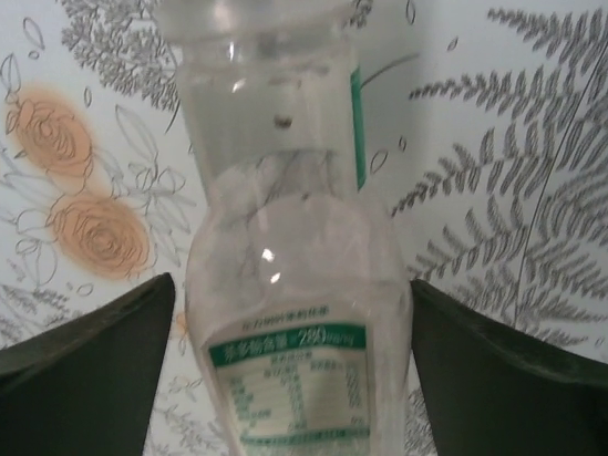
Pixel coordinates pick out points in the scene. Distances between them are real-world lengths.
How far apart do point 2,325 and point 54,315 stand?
0.031 metres

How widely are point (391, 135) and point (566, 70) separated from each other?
0.166ft

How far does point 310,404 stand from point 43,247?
127 millimetres

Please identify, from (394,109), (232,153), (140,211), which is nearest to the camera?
(232,153)

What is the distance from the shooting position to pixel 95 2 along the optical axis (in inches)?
4.84

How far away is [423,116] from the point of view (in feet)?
0.436

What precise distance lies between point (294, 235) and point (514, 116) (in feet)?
0.253

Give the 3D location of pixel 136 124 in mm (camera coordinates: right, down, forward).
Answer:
(-55, -34, 141)

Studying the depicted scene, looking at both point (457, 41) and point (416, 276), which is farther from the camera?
point (416, 276)

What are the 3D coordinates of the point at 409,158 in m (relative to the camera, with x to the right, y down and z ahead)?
(0.034, -0.022, 0.140)

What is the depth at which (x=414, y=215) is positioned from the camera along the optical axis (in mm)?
151

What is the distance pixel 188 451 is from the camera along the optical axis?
0.243m

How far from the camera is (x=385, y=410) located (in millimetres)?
122

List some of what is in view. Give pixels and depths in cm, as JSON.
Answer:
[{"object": "white-and-green label", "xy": [289, 401], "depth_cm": 11.7}]

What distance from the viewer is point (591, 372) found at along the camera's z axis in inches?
2.89

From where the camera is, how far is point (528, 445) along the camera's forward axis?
73 millimetres

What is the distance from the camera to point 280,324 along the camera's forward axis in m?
0.107
